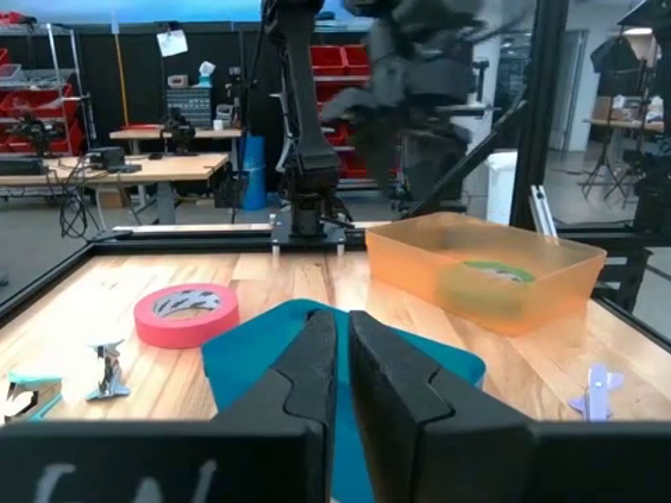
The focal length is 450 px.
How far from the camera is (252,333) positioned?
0.38 m

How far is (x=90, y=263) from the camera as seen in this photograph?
699 mm

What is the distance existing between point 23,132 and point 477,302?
8.626 ft

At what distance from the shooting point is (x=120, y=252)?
748 millimetres

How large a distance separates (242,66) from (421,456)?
461.1cm

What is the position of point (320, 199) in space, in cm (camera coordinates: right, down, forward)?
(-2.6, -8.6, 74.9)

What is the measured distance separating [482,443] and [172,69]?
15.793 feet

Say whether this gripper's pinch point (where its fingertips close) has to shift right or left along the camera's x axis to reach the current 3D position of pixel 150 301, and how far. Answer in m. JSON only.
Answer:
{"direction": "left", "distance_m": 0.217}

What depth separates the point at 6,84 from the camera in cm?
396.6

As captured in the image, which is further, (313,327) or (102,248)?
(102,248)

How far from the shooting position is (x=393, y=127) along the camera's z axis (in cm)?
47.7

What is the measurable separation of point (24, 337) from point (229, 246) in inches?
13.62

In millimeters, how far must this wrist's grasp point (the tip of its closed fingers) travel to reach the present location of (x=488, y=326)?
445

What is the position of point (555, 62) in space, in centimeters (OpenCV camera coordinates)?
(32.3, -27.9, 69.1)

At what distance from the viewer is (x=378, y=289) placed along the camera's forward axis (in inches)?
24.32

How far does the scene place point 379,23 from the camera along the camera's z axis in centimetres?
50.0

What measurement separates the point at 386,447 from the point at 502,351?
436 millimetres

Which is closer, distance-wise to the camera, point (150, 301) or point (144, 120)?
point (150, 301)

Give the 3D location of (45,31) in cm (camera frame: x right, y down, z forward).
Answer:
(-266.1, -202.1, 394.9)

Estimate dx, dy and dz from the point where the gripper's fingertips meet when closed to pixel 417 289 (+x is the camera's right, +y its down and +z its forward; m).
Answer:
(0.102, 0.029, 0.481)

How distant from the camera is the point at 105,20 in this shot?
3994 mm

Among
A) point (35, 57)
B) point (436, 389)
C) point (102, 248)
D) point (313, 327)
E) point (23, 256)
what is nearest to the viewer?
point (436, 389)

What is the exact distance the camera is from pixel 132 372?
42.0 centimetres

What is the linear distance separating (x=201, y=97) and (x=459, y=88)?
433.2cm

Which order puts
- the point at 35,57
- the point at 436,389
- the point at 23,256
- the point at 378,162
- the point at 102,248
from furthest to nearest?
the point at 35,57 → the point at 23,256 → the point at 102,248 → the point at 378,162 → the point at 436,389

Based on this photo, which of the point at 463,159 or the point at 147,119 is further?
the point at 147,119

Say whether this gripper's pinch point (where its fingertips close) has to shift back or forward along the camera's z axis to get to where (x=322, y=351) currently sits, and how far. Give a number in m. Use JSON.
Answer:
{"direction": "back", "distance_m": 0.028}
